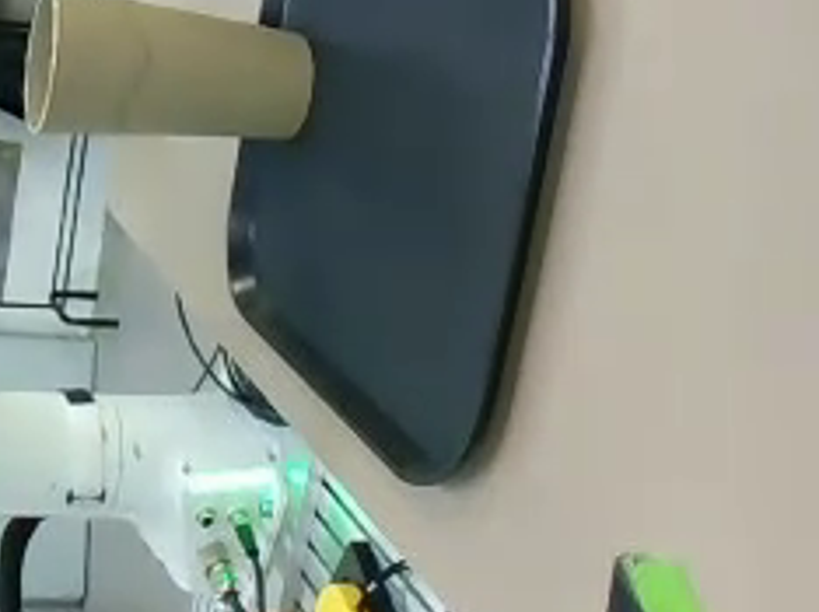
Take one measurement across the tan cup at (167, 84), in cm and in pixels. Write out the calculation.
Real span ≈ 7.2 cm
Edges: (166, 135), (170, 9)
Apparent span = √((170 - 166)² + (135 - 9)²) = 126 px
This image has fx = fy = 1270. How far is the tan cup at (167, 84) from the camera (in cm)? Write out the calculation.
Depth = focal length × real span / apparent span = 1270 × 7.2 / 126 = 72.6 cm
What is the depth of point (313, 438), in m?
0.710
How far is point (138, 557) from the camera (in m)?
4.126
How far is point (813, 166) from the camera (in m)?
0.360
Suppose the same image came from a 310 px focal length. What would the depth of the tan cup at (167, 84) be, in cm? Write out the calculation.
Depth = focal length × real span / apparent span = 310 × 7.2 / 126 = 17.7 cm
